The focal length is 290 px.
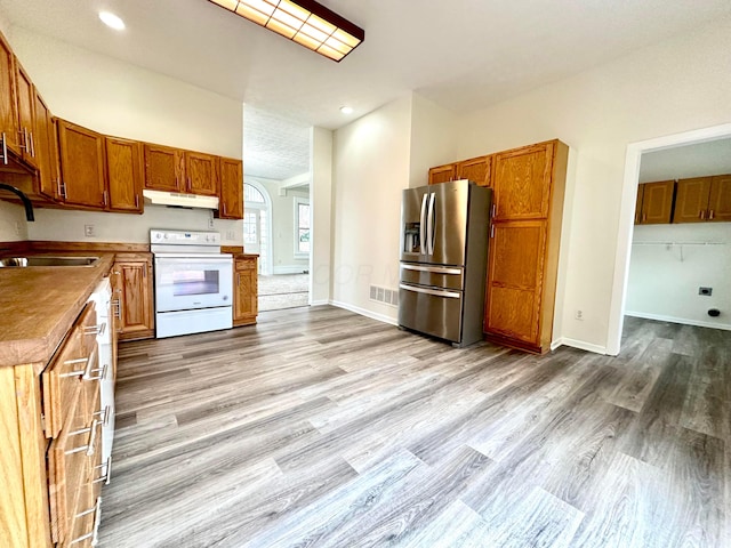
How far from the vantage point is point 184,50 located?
299cm

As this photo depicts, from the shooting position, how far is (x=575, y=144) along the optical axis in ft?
10.6

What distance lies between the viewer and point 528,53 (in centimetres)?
290

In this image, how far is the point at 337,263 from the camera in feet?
17.2

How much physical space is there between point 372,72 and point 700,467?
13.5 ft

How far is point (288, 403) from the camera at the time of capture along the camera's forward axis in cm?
205

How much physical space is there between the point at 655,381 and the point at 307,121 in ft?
17.5

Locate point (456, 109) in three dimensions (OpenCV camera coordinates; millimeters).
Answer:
(1281, -2328, 4156)

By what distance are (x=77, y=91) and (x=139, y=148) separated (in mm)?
784

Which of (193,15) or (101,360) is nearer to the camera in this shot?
(101,360)

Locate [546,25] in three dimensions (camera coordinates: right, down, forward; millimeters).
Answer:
(1557, -2137, 2535)

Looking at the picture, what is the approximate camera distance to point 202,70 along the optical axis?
3.34m

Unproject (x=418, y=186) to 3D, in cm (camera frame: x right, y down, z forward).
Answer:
(70, -114, 386)

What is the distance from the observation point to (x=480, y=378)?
2.52m

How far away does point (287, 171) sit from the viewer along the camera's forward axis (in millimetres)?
8227

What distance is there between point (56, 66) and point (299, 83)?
2.39m

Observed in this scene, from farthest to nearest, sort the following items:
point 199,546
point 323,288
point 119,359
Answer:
point 323,288, point 119,359, point 199,546

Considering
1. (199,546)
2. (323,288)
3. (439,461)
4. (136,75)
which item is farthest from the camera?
(323,288)

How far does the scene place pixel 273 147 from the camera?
629 cm

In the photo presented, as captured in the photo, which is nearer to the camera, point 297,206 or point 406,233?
point 406,233

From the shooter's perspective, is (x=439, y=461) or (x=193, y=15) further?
(x=193, y=15)

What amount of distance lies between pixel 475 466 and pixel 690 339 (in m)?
4.04

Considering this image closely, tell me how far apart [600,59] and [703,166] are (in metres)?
2.67
